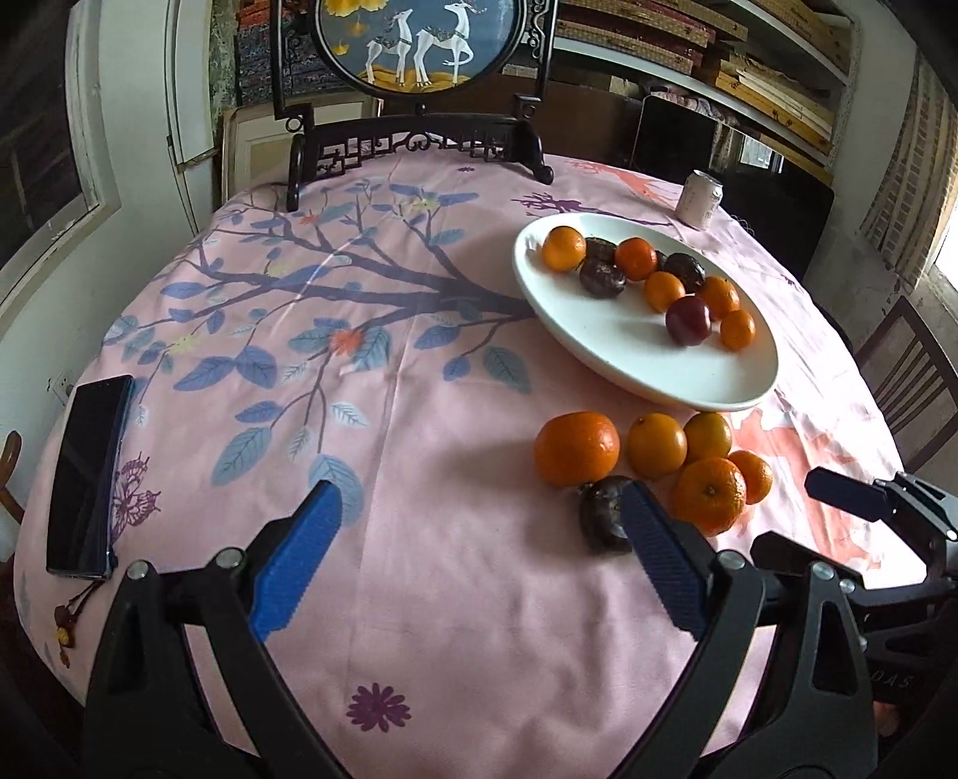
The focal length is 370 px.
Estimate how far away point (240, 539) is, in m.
0.146
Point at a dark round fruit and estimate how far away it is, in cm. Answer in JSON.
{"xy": [603, 280], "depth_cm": 28.5}
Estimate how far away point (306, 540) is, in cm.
8.7
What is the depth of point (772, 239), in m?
1.031
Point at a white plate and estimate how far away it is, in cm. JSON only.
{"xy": [617, 336], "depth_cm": 26.6}
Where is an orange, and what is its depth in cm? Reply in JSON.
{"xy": [576, 447], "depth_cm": 16.7}
